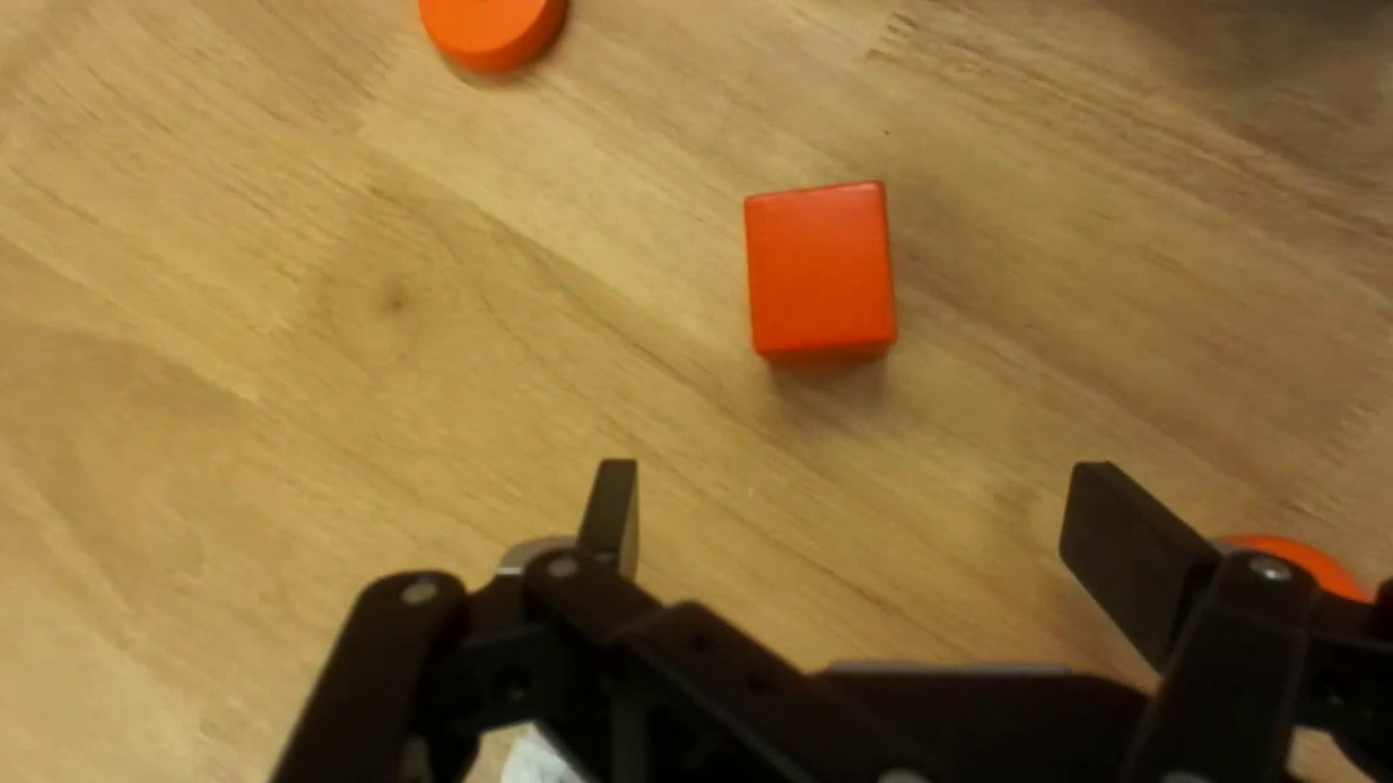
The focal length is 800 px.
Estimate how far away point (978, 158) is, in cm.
18.3
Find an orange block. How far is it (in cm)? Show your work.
Location: (814, 230)
Edges: (812, 189), (827, 355)
Span in the image = √((827 - 812)² + (355 - 189)²) = 167 px
True span ≈ 3.3 cm
Depth = focal length · true span / span in the image = 800 · 3.3 / 167 = 15.8 cm
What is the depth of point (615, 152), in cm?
19.8
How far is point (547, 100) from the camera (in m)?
0.202
